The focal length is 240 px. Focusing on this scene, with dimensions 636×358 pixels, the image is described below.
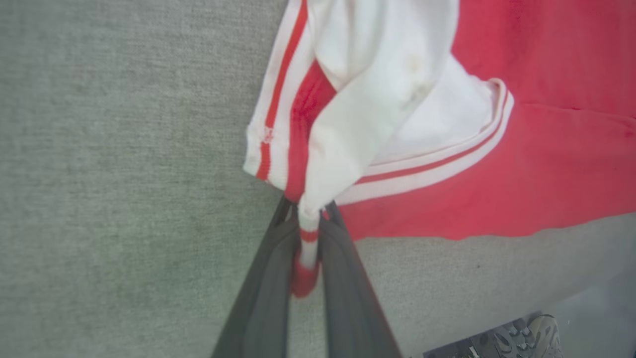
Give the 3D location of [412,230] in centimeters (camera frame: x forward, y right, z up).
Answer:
(14.6, 5.7, -3.7)

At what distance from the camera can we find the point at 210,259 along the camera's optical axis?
0.359 feet

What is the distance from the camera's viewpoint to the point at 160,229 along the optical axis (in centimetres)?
10.2

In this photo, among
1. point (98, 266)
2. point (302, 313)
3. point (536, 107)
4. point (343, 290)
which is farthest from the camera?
point (536, 107)

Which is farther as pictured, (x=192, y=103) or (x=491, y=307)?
(x=491, y=307)

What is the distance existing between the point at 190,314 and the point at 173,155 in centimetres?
7.3

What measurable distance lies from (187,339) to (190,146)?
0.089 meters

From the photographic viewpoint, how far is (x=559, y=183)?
0.178m

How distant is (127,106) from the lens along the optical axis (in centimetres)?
9.7

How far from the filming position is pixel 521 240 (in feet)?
0.585

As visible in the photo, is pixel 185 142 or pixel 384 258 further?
pixel 384 258

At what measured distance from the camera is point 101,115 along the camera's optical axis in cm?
9.5

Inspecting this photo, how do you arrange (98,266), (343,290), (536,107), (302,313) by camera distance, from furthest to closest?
(536,107) → (302,313) → (98,266) → (343,290)

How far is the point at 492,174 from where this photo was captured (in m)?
0.154

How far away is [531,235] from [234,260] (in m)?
0.213

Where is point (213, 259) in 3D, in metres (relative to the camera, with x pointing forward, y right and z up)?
(0.110, -0.047, -0.041)

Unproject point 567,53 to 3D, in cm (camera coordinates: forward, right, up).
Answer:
(16.7, 18.0, 8.3)

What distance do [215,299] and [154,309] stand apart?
1.00 inches

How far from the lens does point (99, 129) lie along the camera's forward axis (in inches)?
3.73

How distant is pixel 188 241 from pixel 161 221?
14 millimetres

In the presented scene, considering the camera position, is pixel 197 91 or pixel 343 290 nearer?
pixel 343 290

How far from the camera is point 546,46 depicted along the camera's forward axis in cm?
16.0
